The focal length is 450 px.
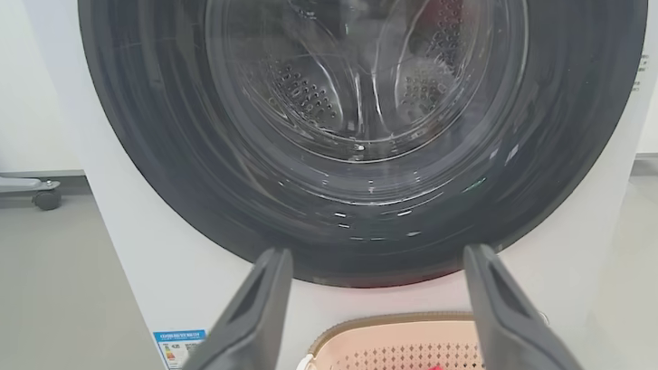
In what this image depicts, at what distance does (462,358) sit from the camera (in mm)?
537

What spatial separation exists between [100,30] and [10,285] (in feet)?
2.326

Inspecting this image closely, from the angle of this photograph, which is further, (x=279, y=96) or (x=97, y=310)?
(x=97, y=310)

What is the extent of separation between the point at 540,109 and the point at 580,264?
0.224 m

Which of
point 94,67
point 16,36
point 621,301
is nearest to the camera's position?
point 94,67

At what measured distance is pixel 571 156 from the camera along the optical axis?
392mm

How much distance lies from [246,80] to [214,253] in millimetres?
189

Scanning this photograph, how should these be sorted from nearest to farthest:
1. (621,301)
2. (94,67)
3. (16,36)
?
(94,67)
(621,301)
(16,36)

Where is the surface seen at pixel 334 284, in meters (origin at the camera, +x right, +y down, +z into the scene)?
(0.007, 0.107, 0.471)

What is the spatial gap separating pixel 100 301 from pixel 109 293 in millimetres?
23

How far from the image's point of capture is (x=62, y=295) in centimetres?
82.0

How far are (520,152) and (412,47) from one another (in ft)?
0.473

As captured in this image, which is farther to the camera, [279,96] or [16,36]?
[16,36]

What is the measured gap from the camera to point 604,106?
36.7 cm

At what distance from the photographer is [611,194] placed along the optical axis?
453 mm

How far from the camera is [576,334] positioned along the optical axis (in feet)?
1.831

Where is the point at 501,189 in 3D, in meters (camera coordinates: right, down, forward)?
(0.168, 0.006, 0.416)

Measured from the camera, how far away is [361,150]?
1.563 feet

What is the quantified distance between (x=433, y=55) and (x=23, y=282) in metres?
0.854

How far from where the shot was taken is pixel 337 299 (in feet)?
1.714

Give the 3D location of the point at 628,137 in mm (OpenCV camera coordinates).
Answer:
(302, -47, 419)

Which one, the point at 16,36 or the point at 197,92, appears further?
the point at 16,36

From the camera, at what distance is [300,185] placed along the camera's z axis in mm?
463
